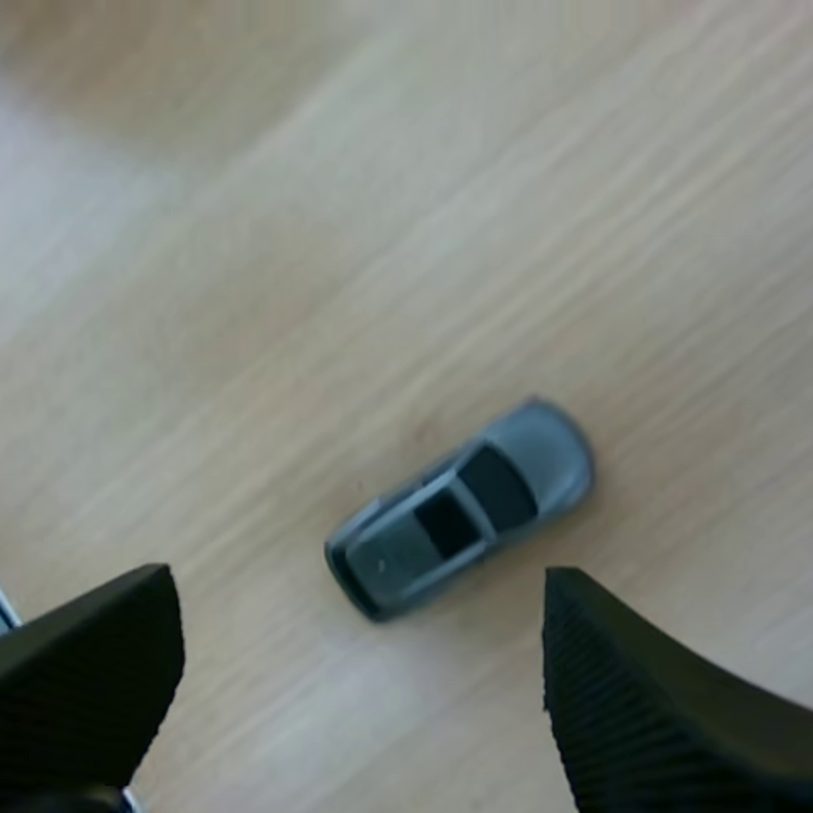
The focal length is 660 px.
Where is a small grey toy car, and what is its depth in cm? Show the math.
Pixel: (522, 473)
Opposite edges: (341, 585), (582, 434)
Apparent size = √((582 - 341)² + (585 - 434)²) = 284 px
Physical size ≈ 6.5 cm
Depth = focal length · physical size / apparent size = 660 · 6.5 / 284 = 15.1 cm
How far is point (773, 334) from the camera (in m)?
0.157
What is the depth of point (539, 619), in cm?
16.1
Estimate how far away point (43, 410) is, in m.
0.183
